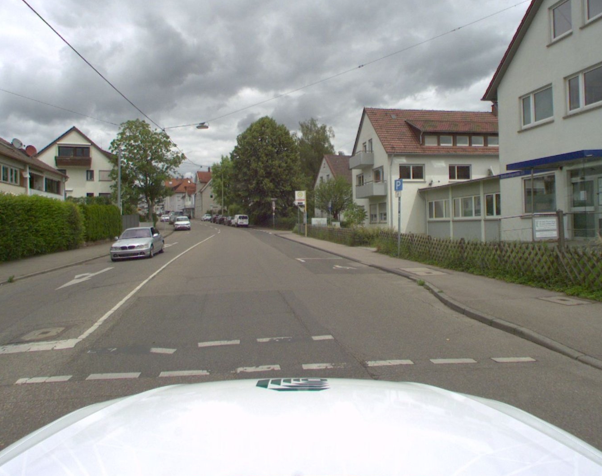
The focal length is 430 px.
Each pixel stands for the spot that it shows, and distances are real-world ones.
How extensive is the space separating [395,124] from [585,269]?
29835 mm

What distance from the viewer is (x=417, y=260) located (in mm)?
14727

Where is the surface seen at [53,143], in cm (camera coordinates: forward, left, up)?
(4904, 2898, 1081)

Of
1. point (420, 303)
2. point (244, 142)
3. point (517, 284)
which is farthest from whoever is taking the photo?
point (244, 142)

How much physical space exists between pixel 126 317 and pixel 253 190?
192 feet

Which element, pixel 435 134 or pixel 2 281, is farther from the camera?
pixel 435 134

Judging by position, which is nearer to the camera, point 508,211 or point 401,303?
point 401,303

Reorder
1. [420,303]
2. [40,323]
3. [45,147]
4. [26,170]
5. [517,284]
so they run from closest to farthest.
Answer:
[40,323] → [420,303] → [517,284] → [26,170] → [45,147]

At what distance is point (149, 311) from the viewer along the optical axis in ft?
24.5

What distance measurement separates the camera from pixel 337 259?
1655cm

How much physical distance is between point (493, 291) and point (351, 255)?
29.0 ft

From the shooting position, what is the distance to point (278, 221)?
59.2 metres

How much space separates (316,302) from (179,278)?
496 cm

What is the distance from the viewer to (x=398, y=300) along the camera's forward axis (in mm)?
8207

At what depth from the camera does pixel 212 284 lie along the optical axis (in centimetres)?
1026

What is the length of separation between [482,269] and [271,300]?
19.7 feet

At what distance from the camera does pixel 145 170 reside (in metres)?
47.8

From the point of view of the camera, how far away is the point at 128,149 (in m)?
47.9

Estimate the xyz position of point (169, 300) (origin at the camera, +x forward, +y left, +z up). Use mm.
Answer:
(8384, 2553, -1176)

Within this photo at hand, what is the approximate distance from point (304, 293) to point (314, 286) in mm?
970

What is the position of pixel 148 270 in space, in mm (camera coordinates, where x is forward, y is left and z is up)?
(13619, 4832, -999)

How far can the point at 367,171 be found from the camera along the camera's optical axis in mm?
38180

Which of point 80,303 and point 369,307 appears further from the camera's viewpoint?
point 80,303
